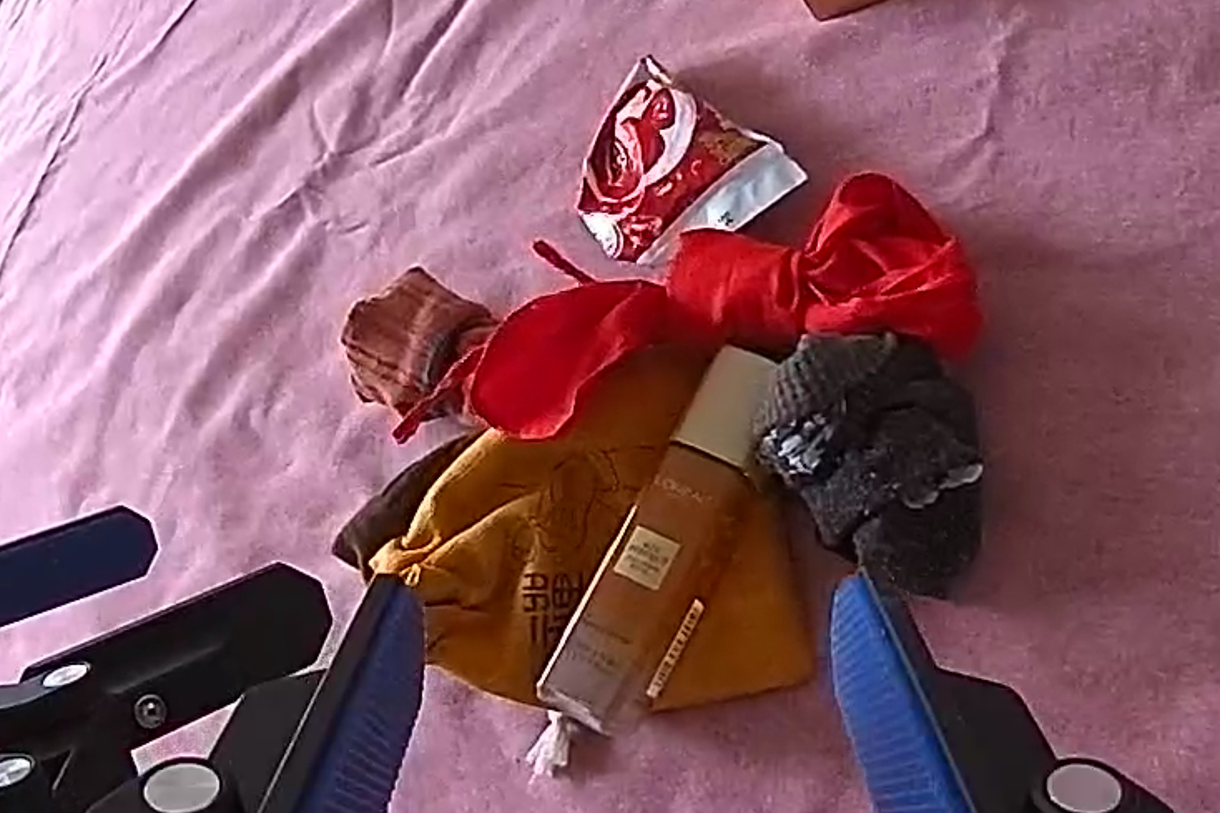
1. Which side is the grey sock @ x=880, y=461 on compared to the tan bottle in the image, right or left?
right
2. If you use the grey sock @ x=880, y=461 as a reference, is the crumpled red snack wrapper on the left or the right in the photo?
left
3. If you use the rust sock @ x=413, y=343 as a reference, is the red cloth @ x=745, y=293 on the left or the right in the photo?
right
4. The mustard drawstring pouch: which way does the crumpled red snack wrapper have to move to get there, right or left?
left
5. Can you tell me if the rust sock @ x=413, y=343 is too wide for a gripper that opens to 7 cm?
no
